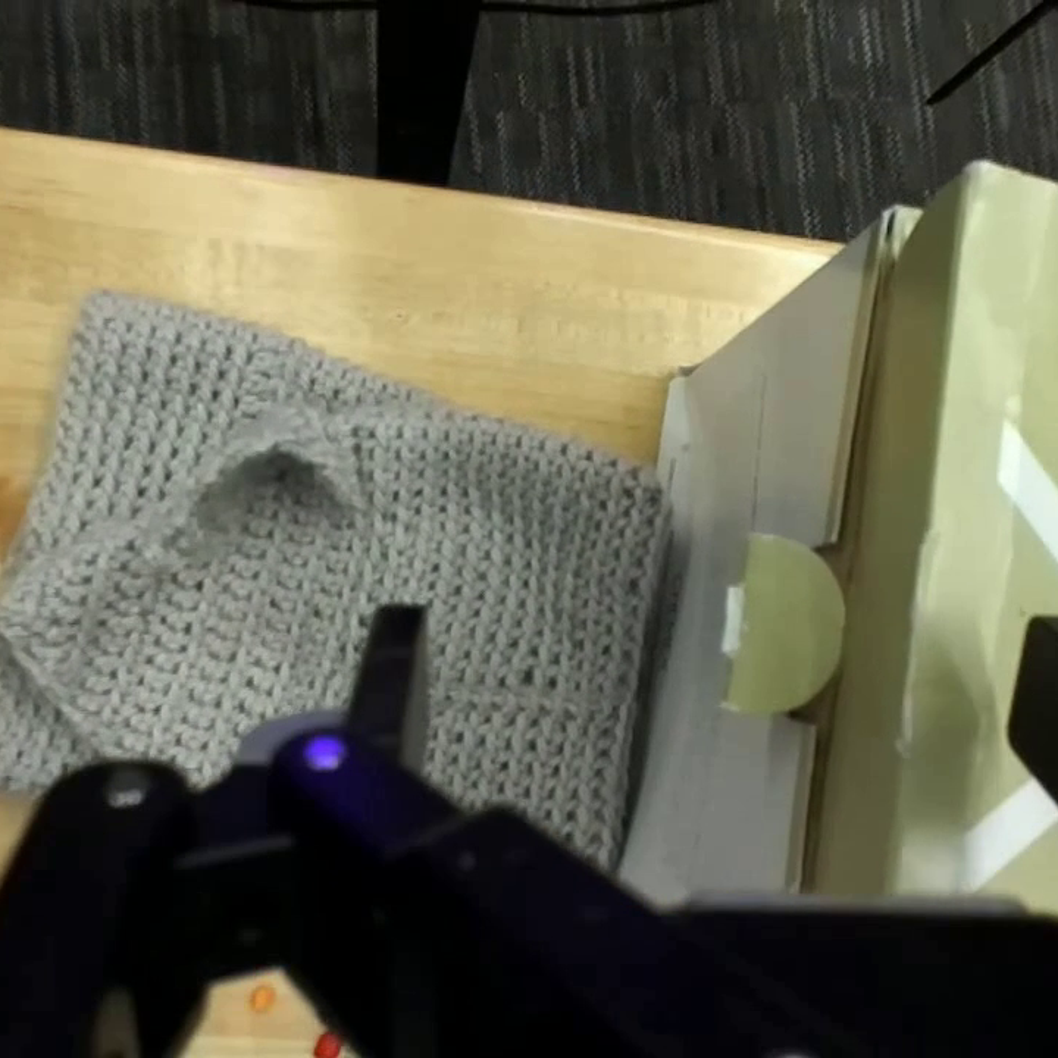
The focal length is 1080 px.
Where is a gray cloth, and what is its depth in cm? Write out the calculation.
Position in the image: (322, 604)
Edge pixels: (14, 536), (655, 633)
Span in pixels = sqrt((655 - 14)^2 + (633 - 536)^2) = 648 px
Physical span: about 18.5 cm
Distance = focal length * physical span / span in pixels = 1080 * 18.5 / 648 = 30.8 cm
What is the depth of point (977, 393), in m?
0.17
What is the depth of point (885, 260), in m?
0.19
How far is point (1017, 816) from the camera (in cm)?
17.4
